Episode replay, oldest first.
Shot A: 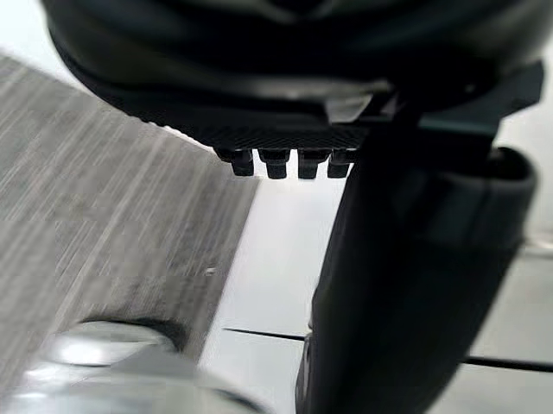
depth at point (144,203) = 59.4 centimeters
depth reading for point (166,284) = 56.7 centimeters
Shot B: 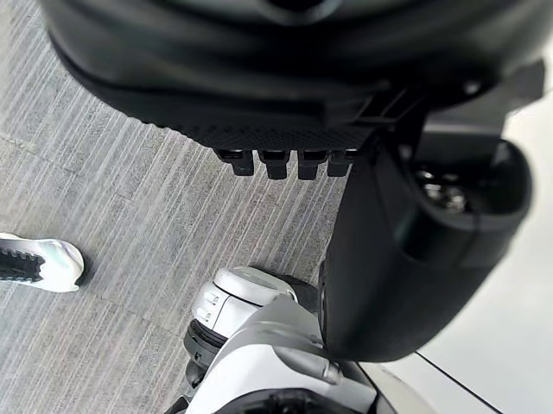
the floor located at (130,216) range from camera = 62.6 centimeters
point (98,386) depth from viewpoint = 58.3 centimeters
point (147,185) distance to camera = 63.4 centimeters
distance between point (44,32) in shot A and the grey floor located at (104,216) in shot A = 38.2 centimeters
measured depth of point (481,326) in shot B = 30.2 centimeters
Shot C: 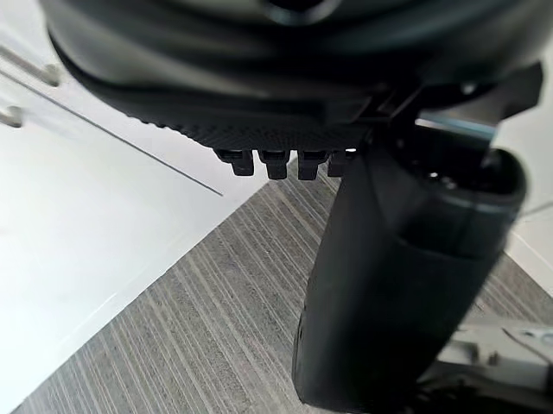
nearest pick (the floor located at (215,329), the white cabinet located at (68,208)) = the white cabinet
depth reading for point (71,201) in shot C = 39.6 centimeters
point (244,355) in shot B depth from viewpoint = 10.9 centimeters
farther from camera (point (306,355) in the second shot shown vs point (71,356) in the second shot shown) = point (71,356) in the second shot shown
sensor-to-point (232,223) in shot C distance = 71.2 centimeters
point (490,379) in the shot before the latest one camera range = 26.1 centimeters
